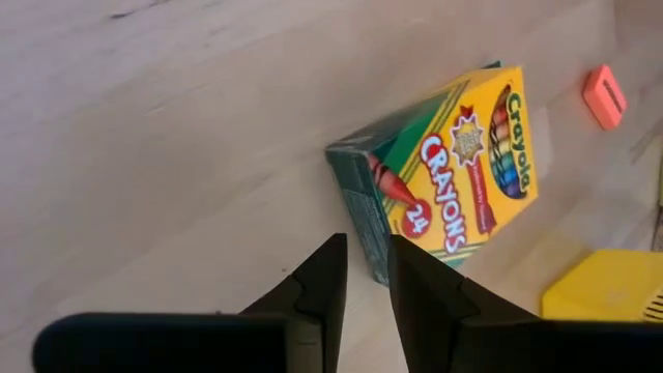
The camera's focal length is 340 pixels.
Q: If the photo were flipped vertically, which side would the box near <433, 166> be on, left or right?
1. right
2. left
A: 1
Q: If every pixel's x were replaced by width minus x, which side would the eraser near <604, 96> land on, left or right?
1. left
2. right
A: 1
